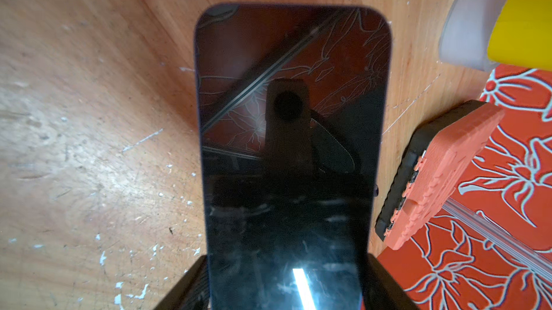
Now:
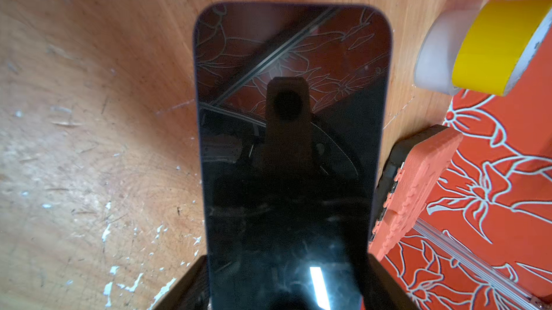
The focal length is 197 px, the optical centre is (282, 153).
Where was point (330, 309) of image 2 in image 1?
moved
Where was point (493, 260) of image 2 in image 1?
[535, 244]
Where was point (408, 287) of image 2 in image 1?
[433, 267]
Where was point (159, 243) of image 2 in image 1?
[158, 259]
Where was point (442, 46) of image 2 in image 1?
[475, 13]
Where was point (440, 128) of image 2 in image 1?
[475, 105]
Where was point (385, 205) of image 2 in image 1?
[404, 194]
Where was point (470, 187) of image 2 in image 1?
[513, 167]
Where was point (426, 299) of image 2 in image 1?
[453, 280]
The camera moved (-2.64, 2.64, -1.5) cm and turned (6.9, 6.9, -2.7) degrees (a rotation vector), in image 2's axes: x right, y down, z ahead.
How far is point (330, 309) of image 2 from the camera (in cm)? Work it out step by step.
Same point in image 1: it moved, so can't triangulate
Depth: about 8.9 cm
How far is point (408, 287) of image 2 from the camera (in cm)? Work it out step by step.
Same point in image 1: (433, 267)
Lens distortion: small, but non-square pixels can throw off triangulation
Depth: about 67.2 cm
